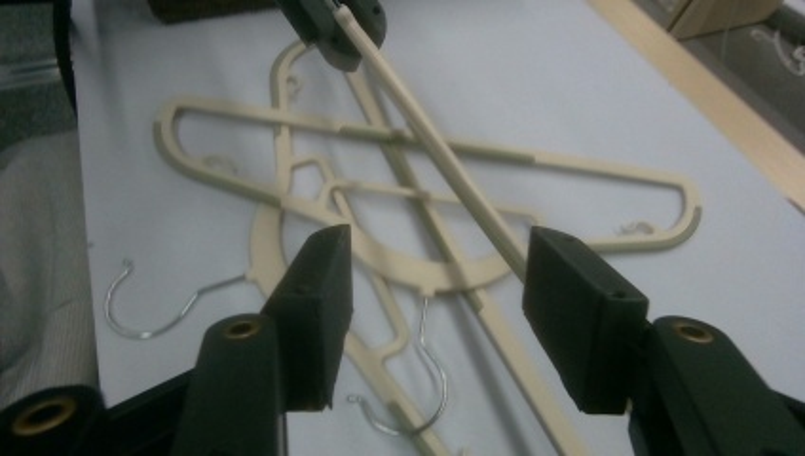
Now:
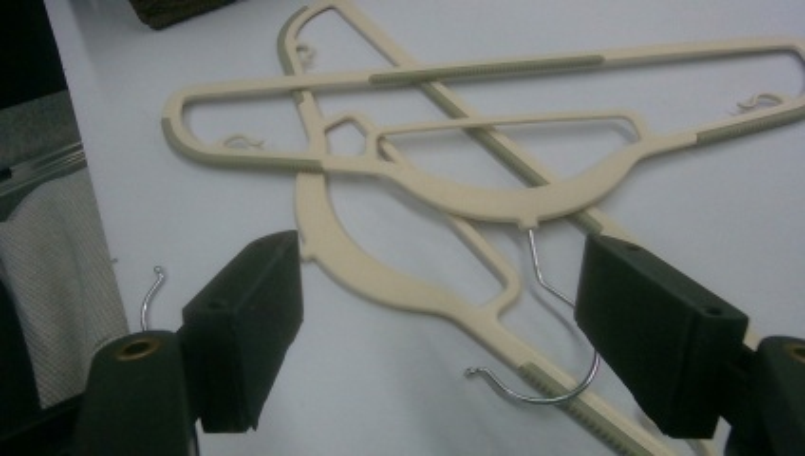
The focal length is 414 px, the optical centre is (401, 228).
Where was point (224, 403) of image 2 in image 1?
on the gripper
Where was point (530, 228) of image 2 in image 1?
[427, 297]
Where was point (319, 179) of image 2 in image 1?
[276, 213]
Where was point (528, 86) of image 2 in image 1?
[469, 168]
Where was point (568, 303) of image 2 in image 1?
[433, 361]
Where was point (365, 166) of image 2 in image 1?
[316, 212]
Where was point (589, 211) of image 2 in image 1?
[477, 292]
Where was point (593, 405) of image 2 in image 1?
[430, 443]
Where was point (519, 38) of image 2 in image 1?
[476, 120]
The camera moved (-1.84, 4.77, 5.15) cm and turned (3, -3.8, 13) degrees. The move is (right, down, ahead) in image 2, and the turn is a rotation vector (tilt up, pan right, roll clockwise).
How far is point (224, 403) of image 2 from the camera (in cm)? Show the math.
Match in image 1: it moves with the camera, so can't triangulate
Depth by eye ~ 7.0 cm
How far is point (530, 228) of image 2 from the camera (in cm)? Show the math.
Match in image 1: (427, 297)
Lens distortion: small
Corrected for the turn = (427, 297) rotated by (-3, 3.8, -13) degrees = (473, 309)
Disparity in y = 309 - 228 = 81 px
Pixels from centre = 309 - 228 = 81 px
Depth = (focal length * move down - pixels from centre * move ahead) / disparity = (414 * 4.77 - 81 * 5.15) / 81 = (1974.78 - 417.15) / 81 = 1557.63 / 81 = 19.2 cm
